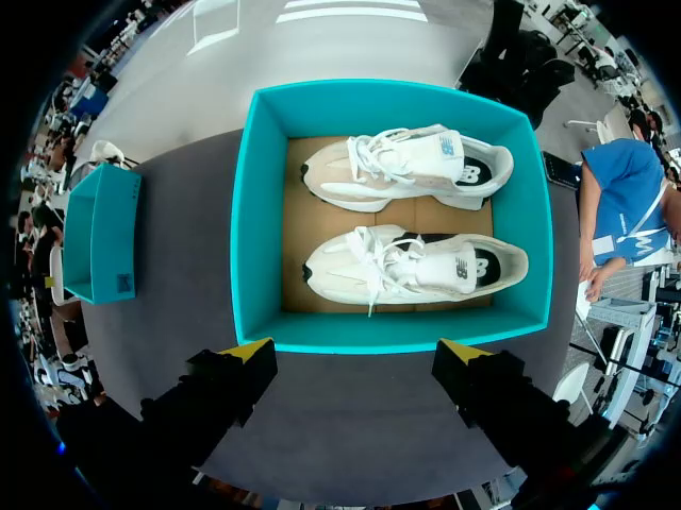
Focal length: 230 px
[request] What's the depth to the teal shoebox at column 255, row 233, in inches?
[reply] It's roughly 9.5 in from the lens.
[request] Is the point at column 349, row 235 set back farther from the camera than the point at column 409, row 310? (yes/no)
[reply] no
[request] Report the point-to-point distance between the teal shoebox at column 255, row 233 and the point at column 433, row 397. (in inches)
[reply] Roughly 15.8 in in a straight line.
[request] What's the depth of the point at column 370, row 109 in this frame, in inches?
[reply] Maybe 9.9 in.
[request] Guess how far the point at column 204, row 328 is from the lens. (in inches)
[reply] Around 13.3 in.
